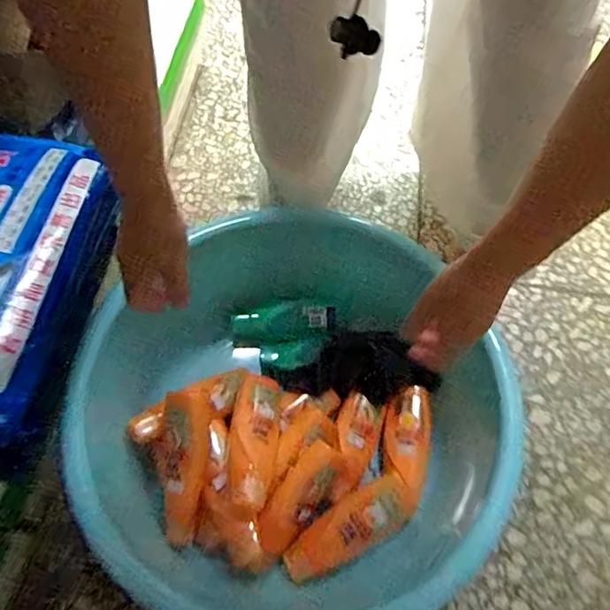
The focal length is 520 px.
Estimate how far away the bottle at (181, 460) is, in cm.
59.0
